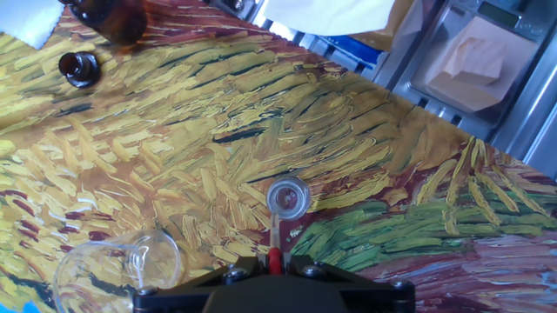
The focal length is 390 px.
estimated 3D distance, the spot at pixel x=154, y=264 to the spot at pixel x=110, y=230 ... 0.066 m
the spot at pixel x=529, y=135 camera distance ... 0.425 m
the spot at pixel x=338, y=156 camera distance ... 0.443 m
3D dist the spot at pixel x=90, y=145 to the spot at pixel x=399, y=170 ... 0.362 m
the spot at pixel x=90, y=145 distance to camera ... 0.474 m
